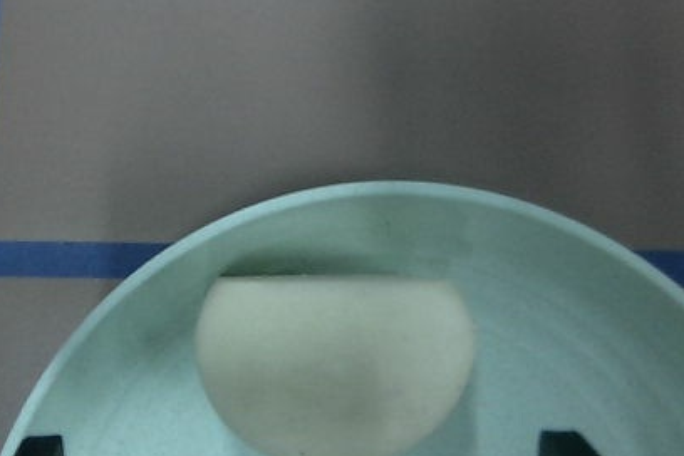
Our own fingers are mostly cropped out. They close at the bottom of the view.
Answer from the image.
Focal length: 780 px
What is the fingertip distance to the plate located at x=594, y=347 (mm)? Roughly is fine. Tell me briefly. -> Roughly 89mm.
